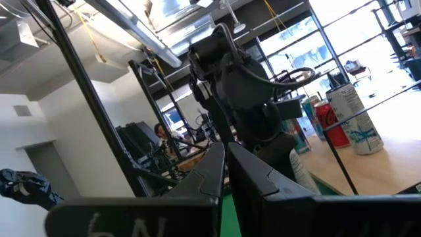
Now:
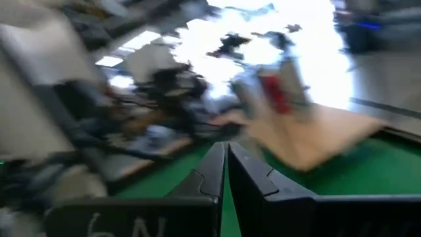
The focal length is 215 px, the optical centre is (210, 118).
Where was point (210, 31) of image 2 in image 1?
hidden
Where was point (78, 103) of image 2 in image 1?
[136, 143]
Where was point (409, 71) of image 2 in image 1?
out of view
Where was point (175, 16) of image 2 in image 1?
hidden
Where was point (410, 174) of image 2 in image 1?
out of view
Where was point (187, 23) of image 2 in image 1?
hidden
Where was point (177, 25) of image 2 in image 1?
hidden
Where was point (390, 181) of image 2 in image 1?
out of view
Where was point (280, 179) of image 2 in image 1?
on the gripper
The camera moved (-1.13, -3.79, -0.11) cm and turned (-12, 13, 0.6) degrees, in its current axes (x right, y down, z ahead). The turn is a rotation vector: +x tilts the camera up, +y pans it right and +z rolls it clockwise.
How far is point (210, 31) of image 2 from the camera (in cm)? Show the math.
Same point in image 1: hidden, so can't triangulate
Depth by eye ≈ 359.8 cm
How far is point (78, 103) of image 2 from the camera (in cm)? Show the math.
Same point in image 1: (136, 143)
Lens distortion: small
Without the rotation = (136, 143) rotated by (12, -13, -0.6) degrees = (76, 99)
Shift in y = 99 - 103 = -4 px, too small to triangulate
Depth by eye ≈ 248.7 cm
